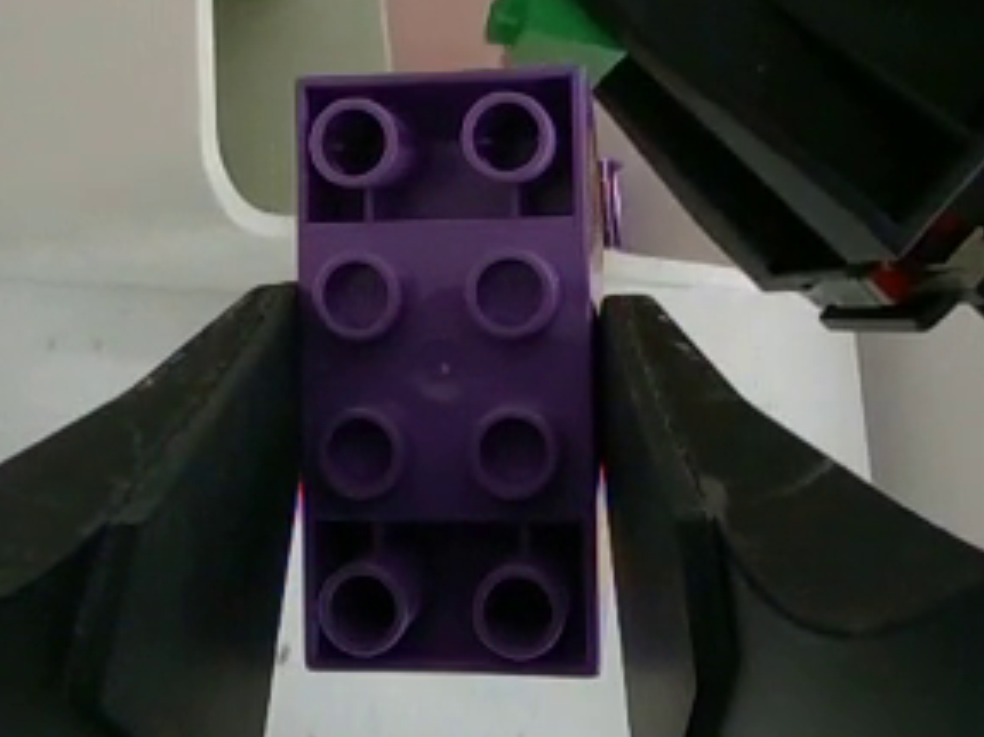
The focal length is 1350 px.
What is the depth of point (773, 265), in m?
0.27
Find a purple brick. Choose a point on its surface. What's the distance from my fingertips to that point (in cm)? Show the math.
Where the fingertips would meet: at (472, 319), depth: about 14.9 cm
Purple brick: at (444, 186), depth: about 14.8 cm
Ahead = object depth - fingertip depth = 14.8 - 14.9 = -0.1 cm
Right of the fingertips: about -0.3 cm
Down from the fingertips: about -1.5 cm
Total distance = sqrt(ahead^2 + right^2 + down^2) = sqrt((-0.1)^2 + (-0.3)^2 + (-1.5)^2) = 1.5 cm
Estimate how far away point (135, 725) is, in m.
0.08
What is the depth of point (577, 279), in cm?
14.0
